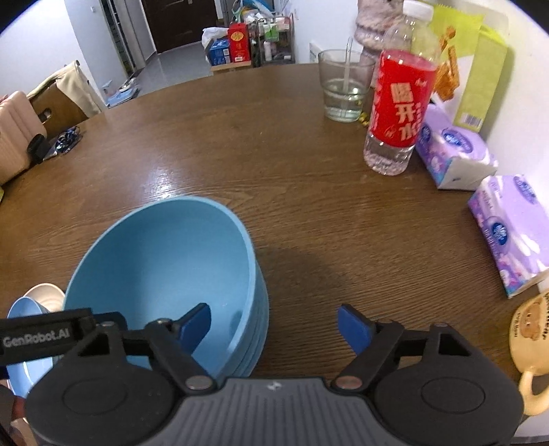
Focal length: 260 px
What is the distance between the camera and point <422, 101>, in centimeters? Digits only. 20.1
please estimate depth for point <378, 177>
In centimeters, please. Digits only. 30.5
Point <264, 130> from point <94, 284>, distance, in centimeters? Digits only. 32.4
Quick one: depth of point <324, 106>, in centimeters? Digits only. 40.1
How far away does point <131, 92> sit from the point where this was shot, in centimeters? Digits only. 213.9
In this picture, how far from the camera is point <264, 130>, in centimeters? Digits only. 37.0
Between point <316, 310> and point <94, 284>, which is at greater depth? point <316, 310>
